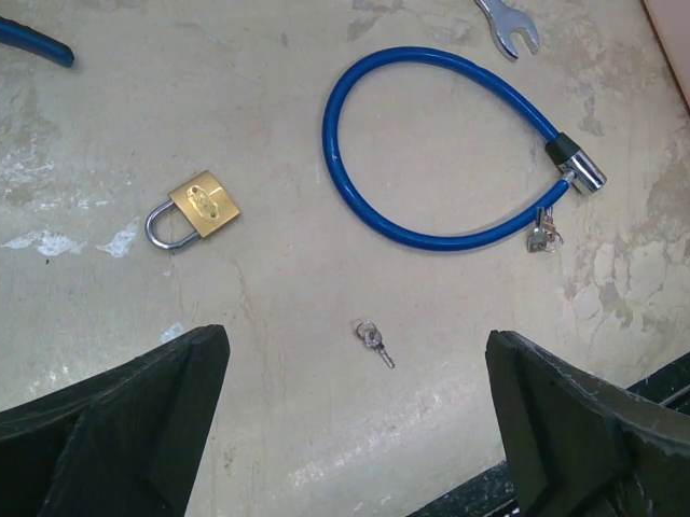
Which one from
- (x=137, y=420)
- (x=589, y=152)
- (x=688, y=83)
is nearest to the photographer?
(x=137, y=420)

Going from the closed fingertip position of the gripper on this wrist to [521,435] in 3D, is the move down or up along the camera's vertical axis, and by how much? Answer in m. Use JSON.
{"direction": "down", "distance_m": 0.019}

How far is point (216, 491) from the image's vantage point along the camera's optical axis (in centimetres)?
30.2

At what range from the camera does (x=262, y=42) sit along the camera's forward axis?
354 millimetres

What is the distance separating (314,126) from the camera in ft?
1.167

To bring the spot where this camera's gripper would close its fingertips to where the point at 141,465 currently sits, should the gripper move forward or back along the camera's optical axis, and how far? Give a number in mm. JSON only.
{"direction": "back", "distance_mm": 50}

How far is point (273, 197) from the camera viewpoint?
339 millimetres

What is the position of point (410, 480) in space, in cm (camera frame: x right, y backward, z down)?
(4.9, -33.8, 16.5)

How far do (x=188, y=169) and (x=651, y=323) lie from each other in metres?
0.435

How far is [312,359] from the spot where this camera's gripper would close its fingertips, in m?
0.190

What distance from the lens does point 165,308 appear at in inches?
12.17

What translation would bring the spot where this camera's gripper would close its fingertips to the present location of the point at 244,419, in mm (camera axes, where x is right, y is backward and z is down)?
(-70, -164, 82)

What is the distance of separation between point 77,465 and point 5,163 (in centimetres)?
28.7

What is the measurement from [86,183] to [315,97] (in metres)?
0.169

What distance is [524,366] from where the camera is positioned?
0.360ft

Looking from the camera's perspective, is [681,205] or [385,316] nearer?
[385,316]

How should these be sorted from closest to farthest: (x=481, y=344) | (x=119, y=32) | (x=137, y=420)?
(x=137, y=420) → (x=119, y=32) → (x=481, y=344)

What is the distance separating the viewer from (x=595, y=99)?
1.458 ft

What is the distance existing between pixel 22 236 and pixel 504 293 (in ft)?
1.127

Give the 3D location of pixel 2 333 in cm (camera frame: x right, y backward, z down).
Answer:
(-19.9, -28.3, 4.4)

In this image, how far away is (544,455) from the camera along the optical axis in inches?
3.79

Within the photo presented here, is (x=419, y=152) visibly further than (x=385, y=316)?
Yes

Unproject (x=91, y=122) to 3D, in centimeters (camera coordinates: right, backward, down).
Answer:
(-16.4, -31.3, -8.9)

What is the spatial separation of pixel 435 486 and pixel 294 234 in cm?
21.6

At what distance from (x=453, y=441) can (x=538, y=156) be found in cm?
26.1

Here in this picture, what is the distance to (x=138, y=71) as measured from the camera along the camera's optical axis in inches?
12.83

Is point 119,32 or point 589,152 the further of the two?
point 589,152
